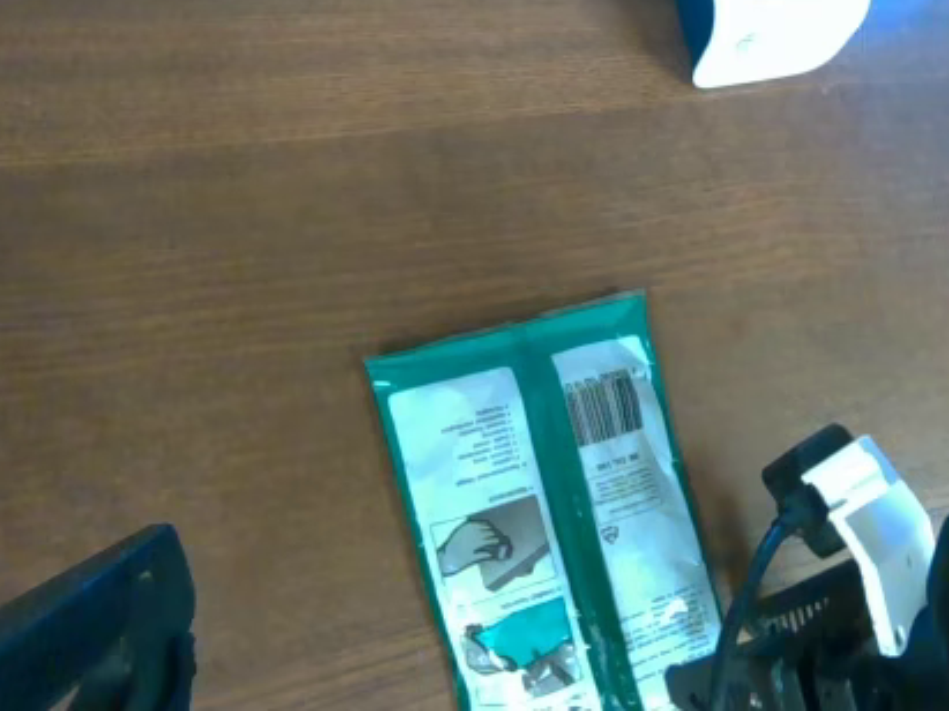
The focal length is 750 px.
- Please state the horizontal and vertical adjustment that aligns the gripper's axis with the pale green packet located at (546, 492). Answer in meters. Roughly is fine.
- left by 0.01 meters, then down by 0.17 meters
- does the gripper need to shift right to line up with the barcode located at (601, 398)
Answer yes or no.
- yes
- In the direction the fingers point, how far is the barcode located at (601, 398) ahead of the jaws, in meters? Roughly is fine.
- approximately 0.24 meters
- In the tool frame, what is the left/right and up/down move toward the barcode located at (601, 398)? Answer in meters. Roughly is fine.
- right by 0.02 meters, then down by 0.14 meters
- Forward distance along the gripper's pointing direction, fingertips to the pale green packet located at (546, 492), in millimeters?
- approximately 207 millimeters
